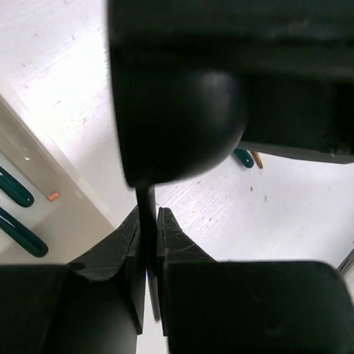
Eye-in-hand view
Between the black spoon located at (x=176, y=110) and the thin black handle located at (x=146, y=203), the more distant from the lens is the thin black handle.
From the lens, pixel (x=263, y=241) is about 0.392 meters away.
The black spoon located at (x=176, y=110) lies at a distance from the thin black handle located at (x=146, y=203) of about 0.049 meters.
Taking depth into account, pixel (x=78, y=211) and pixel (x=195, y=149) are 0.241 meters apart.
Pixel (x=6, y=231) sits 0.251 meters from the camera.
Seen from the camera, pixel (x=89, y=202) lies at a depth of 0.212 meters.
